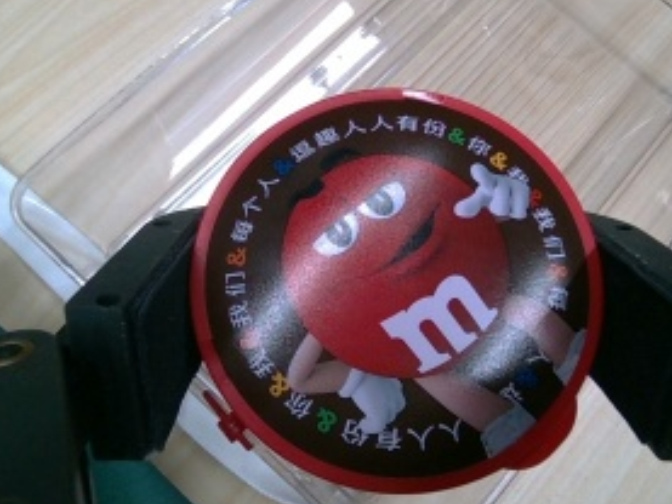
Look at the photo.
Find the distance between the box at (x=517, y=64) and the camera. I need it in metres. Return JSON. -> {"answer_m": 0.262}
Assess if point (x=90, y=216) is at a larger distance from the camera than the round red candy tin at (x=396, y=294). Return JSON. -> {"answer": true}
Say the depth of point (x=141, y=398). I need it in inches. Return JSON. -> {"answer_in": 2.6}
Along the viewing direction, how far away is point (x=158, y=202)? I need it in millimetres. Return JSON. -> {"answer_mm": 234}
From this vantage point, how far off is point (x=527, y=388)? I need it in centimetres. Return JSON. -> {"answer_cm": 7.1}
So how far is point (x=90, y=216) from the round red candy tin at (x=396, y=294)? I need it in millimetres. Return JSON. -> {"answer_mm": 195}
